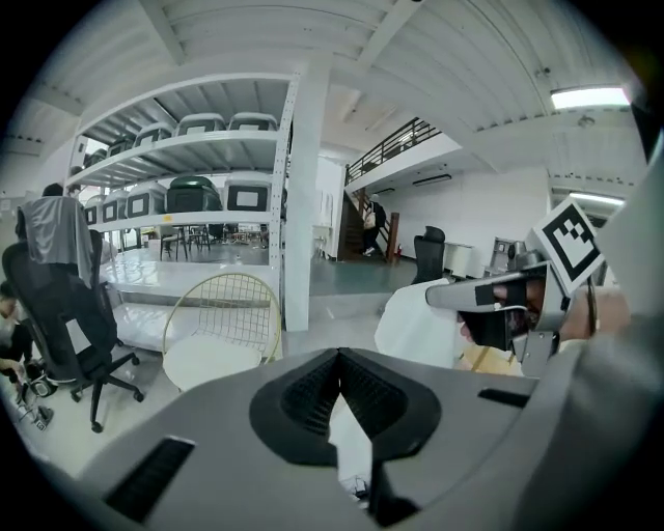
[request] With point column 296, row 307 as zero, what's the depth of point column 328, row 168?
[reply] Relative to point column 296, row 307, point column 328, row 168 is further back by 2.48 m.
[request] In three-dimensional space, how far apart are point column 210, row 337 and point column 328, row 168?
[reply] The distance separating point column 210, row 337 and point column 328, row 168 is roughly 4.51 m.
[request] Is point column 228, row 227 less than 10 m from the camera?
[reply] yes
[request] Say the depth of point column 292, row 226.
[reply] The camera is separated from point column 292, row 226 by 1.17 m.
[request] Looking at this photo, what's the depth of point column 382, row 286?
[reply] Point column 382, row 286 has a depth from the camera of 2.04 m.
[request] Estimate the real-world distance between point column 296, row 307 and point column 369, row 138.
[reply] Point column 369, row 138 lies at a distance from point column 296, row 307 of about 8.39 m.
